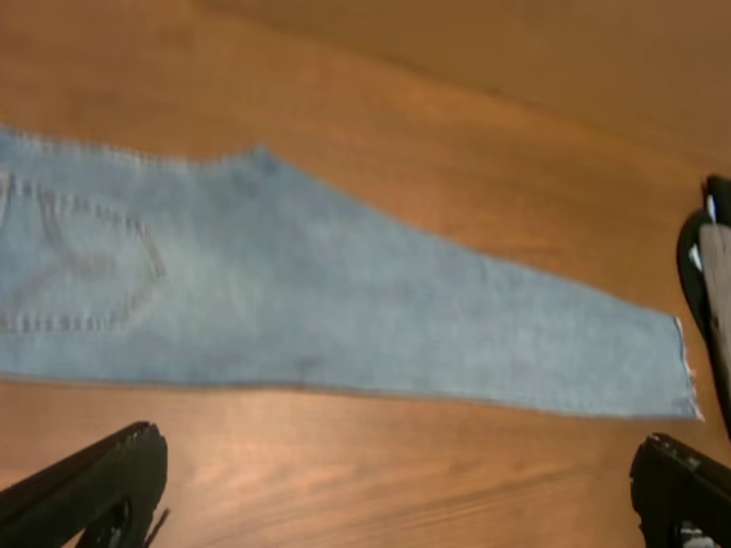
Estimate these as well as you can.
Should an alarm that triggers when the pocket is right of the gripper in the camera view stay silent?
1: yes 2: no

1: yes

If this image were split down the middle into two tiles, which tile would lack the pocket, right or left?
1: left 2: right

2: right

